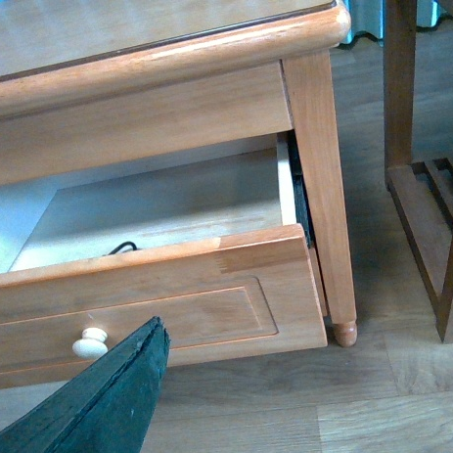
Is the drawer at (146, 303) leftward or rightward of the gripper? left
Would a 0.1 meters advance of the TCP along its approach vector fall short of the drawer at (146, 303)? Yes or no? yes
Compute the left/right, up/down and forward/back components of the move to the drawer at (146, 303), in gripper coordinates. 0.113 meters left, then 0.120 meters down, then 0.154 meters forward
